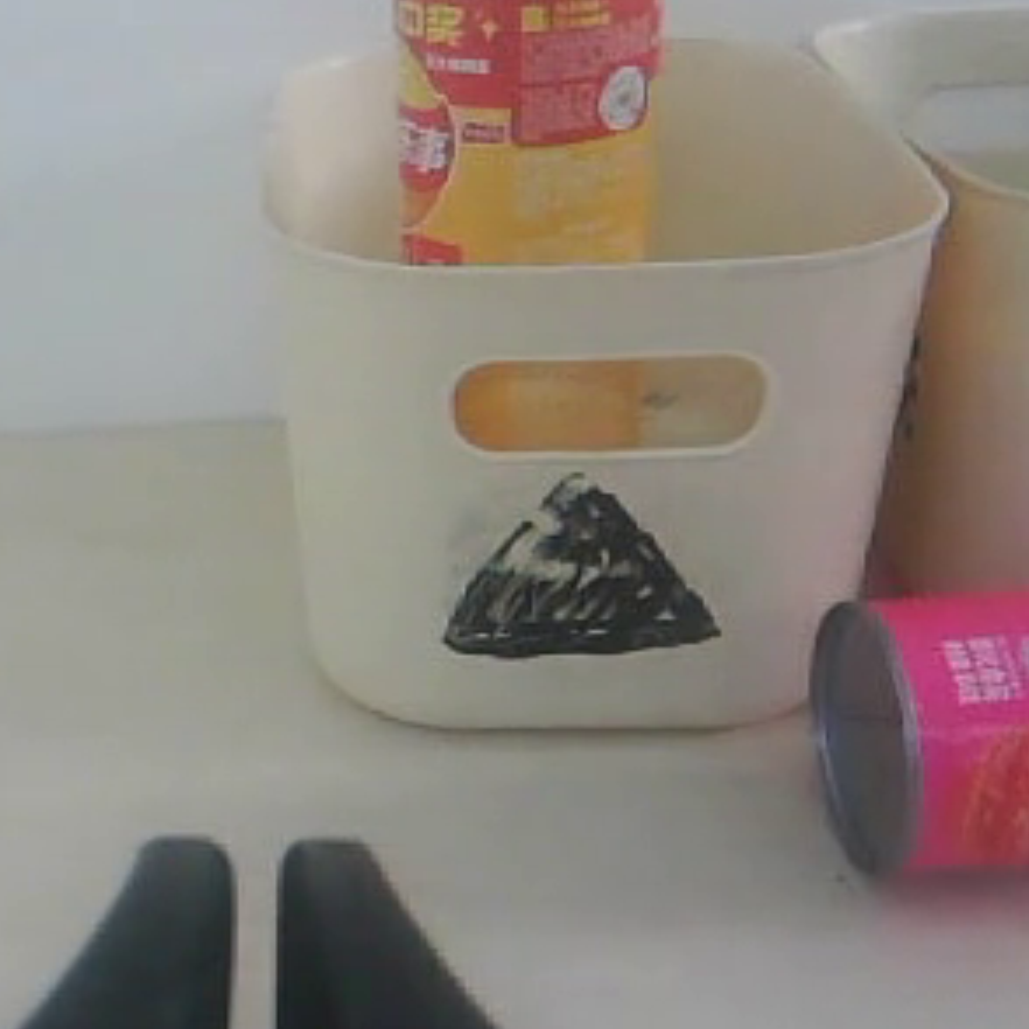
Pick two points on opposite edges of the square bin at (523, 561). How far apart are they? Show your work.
Physical size ≈ 15.9 cm
Edge pixels: (285, 385), (901, 385)
Size in pixels = 901 − 285 = 616 px
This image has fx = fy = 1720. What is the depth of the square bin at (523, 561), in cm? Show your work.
Distance from the camera = focal length × physical size ÷ size in pixels = 1720 × 15.9 ÷ 616 = 44.4 cm
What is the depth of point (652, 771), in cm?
47.4
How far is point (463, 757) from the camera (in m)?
0.483
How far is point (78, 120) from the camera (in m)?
0.633
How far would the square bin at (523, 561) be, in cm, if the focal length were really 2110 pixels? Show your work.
Distance from the camera = focal length × physical size ÷ size in pixels = 2110 × 15.9 ÷ 616 = 54.5 cm
